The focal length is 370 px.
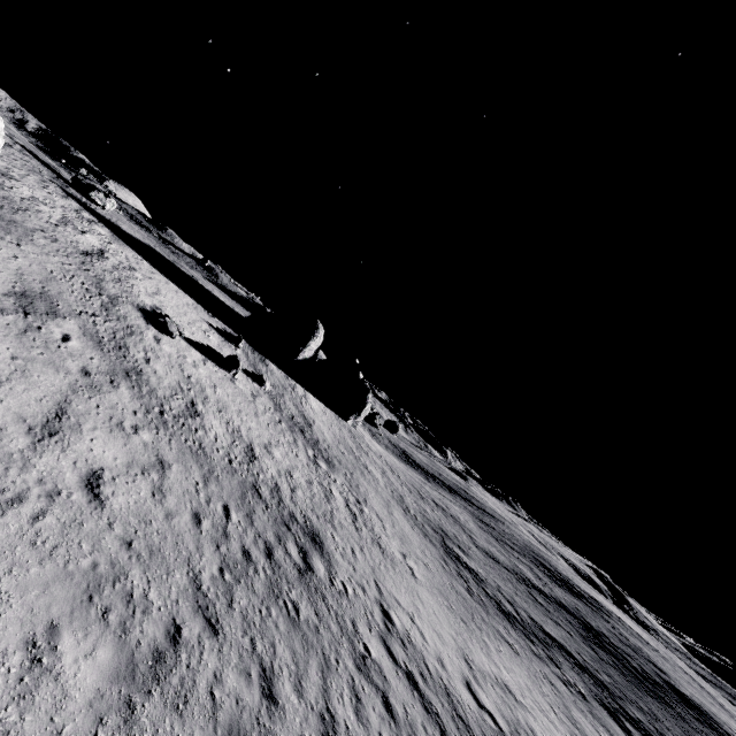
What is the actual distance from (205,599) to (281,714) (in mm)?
3074

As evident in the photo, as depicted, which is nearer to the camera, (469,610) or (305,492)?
(305,492)

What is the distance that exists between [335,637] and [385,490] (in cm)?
2381

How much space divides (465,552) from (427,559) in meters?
11.7

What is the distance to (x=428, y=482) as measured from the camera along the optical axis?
78625mm

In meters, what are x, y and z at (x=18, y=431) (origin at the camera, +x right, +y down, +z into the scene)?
(-8.40, 1.54, 8.85)

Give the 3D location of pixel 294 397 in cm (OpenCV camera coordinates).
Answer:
(-734, 295, 3700)

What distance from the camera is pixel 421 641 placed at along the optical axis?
634 inches

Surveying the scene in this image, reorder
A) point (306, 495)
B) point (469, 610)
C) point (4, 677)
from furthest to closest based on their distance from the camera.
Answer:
point (469, 610)
point (306, 495)
point (4, 677)

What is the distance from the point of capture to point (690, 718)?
33.0 meters

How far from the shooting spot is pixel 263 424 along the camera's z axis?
951 inches

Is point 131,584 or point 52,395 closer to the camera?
point 131,584

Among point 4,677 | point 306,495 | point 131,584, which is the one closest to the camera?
point 4,677

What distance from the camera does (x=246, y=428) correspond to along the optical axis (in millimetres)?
21203

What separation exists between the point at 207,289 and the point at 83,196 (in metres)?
14.8

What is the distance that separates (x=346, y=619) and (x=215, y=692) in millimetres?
6689

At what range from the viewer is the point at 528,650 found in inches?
971

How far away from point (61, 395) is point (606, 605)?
252ft

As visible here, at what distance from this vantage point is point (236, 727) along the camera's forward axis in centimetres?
730

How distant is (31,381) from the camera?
34.3ft

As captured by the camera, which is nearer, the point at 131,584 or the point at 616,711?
the point at 131,584

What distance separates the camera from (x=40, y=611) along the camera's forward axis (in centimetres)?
637

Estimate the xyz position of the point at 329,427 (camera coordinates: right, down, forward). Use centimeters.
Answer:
(-409, 628, 3903)
